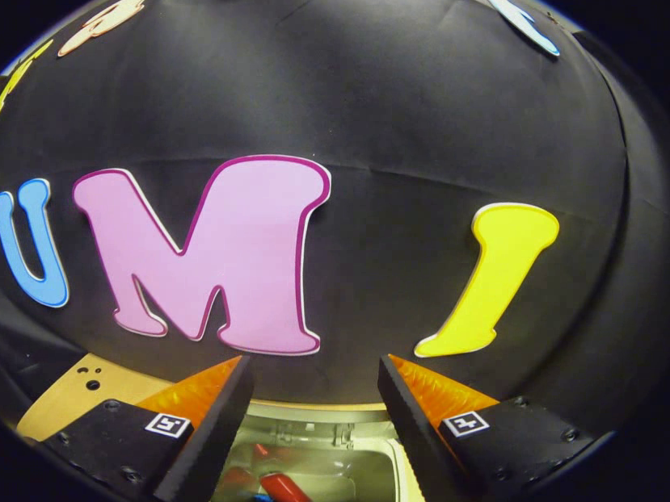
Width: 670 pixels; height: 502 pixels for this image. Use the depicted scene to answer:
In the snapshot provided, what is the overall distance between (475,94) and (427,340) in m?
0.378

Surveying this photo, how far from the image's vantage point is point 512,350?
1.321 ft

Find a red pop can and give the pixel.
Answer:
(284, 491)

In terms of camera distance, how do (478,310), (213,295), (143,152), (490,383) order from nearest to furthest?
1. (143,152)
2. (213,295)
3. (478,310)
4. (490,383)

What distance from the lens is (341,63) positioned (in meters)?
0.192

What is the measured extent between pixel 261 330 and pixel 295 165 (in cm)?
24.5

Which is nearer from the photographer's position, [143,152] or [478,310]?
[143,152]

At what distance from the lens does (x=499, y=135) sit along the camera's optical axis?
22.3 cm

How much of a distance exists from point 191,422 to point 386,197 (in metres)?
0.255

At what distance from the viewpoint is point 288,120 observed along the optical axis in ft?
0.715

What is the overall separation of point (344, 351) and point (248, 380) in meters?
0.255

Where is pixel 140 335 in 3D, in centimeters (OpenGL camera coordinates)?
(-34.2, -17.2, -34.5)

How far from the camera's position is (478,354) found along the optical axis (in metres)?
0.397

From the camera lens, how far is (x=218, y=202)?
246 millimetres

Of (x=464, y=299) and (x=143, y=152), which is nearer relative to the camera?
(x=143, y=152)

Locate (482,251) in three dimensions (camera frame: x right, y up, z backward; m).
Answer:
(0.181, 0.000, -0.282)

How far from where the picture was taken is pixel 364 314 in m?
0.326

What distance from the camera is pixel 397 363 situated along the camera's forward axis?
135 mm
